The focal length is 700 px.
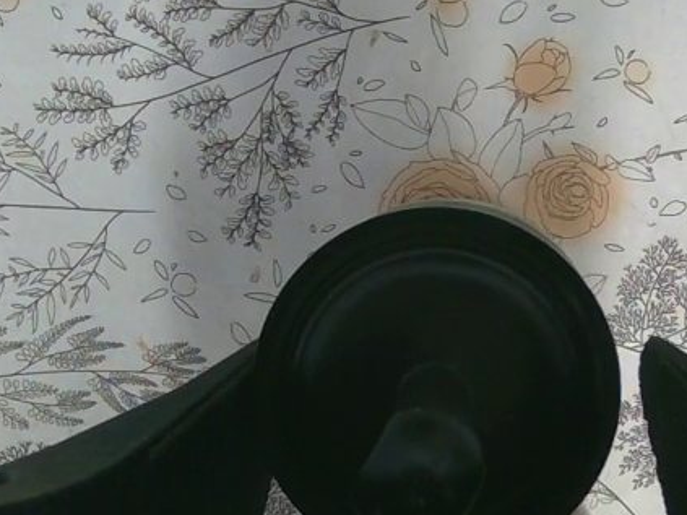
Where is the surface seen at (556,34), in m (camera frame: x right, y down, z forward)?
(0.065, -0.069, 0.207)

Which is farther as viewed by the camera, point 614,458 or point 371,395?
point 614,458

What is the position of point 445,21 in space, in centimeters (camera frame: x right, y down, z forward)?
(3.2, -7.3, 21.4)

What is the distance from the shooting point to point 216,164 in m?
0.232

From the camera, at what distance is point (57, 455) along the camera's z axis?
9.4 cm

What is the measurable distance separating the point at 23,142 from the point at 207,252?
68 mm

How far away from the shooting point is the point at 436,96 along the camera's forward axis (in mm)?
216

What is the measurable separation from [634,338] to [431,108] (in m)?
0.097

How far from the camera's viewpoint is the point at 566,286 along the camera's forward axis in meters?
0.108

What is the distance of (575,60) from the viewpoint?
207mm

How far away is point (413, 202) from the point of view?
8.67 inches

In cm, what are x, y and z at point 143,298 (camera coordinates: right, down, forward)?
(-6.2, 1.3, 24.0)

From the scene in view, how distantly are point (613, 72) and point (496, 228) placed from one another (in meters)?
0.123

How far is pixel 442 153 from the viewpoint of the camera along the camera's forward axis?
0.713ft

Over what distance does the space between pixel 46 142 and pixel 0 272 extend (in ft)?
0.147

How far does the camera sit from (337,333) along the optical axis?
4.42 inches

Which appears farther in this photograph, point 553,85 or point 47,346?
point 47,346

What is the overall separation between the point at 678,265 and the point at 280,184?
0.421ft

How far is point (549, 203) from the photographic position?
0.212 meters

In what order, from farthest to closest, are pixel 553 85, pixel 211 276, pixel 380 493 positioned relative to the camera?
pixel 211 276 > pixel 553 85 > pixel 380 493

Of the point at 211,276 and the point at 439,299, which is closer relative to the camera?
the point at 439,299

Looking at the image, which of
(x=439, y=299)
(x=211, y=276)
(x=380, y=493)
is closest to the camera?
(x=380, y=493)
